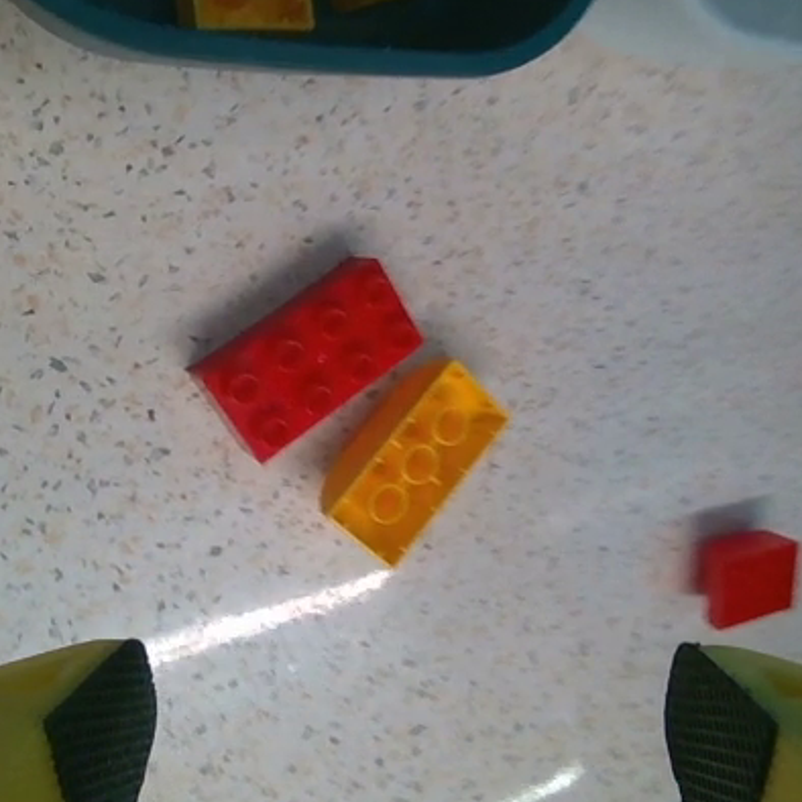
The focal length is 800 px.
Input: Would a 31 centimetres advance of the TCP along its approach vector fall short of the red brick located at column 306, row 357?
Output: no
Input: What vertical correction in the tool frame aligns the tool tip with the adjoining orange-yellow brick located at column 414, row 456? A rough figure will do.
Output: Shift 6 centimetres down.
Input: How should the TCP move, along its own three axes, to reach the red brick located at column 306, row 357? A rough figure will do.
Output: Go 3 centimetres left, 2 centimetres down and 14 centimetres forward.
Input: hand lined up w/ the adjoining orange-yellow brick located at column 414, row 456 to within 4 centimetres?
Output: no
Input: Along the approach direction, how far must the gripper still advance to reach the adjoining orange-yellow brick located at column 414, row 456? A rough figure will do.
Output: About 15 centimetres, forward only.
